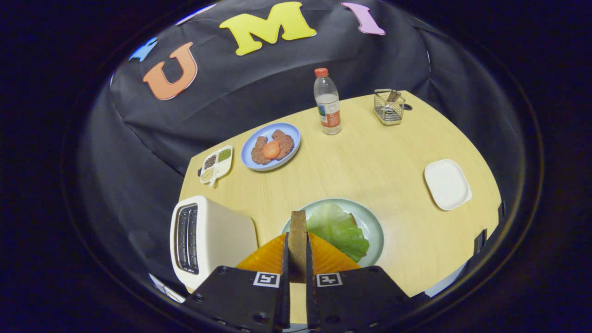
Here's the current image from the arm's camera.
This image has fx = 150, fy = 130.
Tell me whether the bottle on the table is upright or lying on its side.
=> The bottle is standing upright.
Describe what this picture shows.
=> A gripper reaches over a light wooden table holding a toaster, a bottle, a small wire basket and several dishes, with colourful letters on a dark cloth behind it.
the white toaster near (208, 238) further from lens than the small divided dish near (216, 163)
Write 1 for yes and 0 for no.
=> 0
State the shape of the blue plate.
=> The blue plate is round.
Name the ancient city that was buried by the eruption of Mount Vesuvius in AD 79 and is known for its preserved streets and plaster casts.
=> The city was Pompeii.
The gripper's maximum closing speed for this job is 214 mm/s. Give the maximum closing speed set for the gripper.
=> The maximum closing speed is 214 mm/s.
